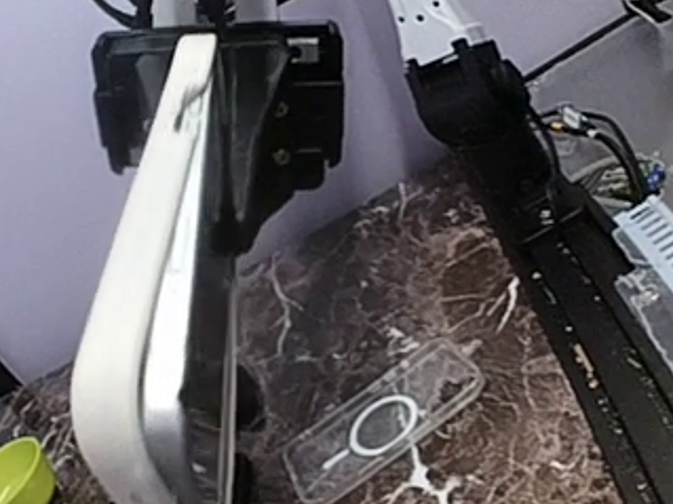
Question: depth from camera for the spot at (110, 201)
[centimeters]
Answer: 88.8

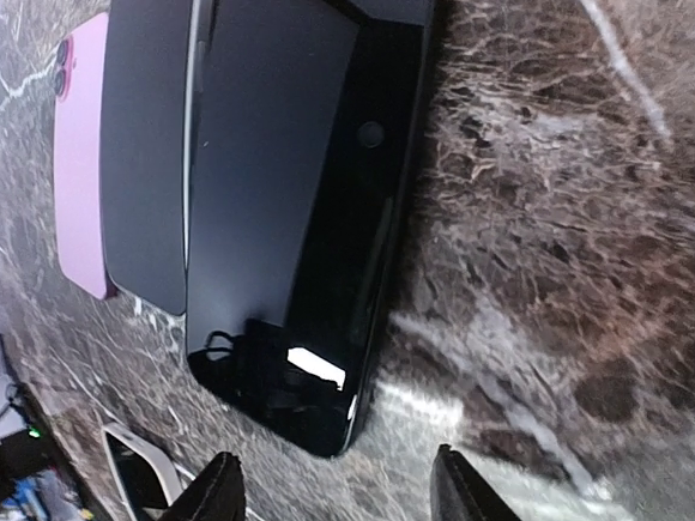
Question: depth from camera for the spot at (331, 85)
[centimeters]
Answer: 9.4

